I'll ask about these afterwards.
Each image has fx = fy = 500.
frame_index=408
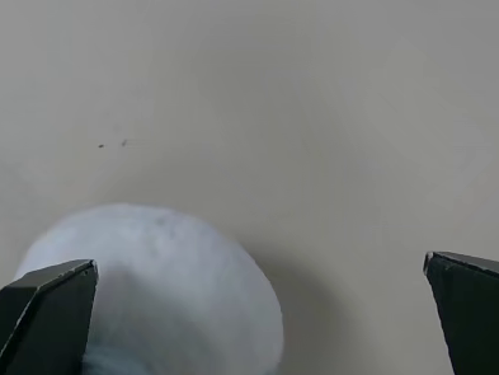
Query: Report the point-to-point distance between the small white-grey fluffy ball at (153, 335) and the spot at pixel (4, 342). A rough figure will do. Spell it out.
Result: Four centimetres
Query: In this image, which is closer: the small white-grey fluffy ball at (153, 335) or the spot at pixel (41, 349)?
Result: The spot at pixel (41, 349)
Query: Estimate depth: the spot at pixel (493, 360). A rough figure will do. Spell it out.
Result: Eight centimetres
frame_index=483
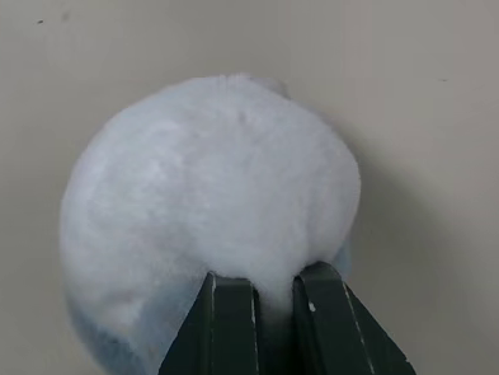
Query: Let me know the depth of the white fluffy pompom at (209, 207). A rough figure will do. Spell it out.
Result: Nine centimetres
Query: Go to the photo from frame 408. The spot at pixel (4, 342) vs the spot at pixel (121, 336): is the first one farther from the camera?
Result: No
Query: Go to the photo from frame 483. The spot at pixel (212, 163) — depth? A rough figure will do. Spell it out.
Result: Nine centimetres
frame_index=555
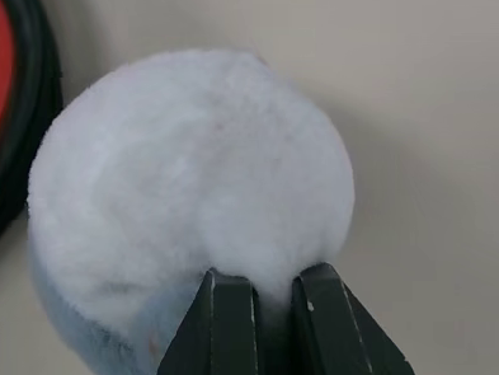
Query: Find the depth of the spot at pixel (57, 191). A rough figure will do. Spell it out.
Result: Nine centimetres
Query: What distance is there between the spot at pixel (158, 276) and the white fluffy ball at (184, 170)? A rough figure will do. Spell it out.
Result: Two centimetres
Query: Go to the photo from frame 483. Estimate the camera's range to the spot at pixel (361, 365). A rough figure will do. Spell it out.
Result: Seven centimetres
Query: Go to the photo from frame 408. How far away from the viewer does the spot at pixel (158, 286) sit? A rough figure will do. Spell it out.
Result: Eleven centimetres
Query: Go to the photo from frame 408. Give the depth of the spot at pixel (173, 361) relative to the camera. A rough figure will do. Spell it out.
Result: Ten centimetres
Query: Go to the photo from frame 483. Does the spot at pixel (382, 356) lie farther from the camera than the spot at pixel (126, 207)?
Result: No
